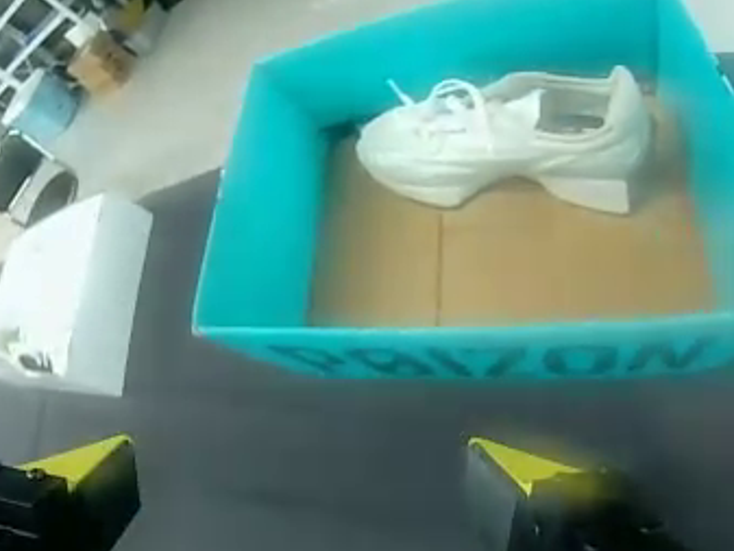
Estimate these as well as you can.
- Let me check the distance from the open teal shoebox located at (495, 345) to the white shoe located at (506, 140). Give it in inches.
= 7
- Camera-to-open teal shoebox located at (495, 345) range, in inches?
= 10
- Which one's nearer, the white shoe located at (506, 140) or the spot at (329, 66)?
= white shoe located at (506, 140)
